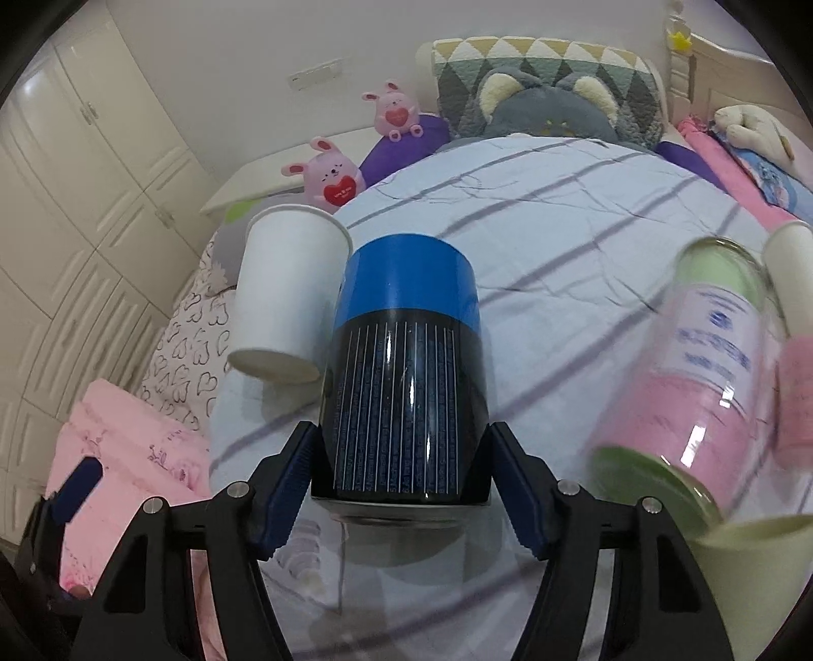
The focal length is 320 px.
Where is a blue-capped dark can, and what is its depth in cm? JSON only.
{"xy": [405, 414], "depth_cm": 9.3}
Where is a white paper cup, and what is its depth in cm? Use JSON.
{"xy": [298, 248], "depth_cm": 15.8}
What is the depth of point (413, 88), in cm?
70.2
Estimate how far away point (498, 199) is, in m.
0.223
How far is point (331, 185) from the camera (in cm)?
45.3
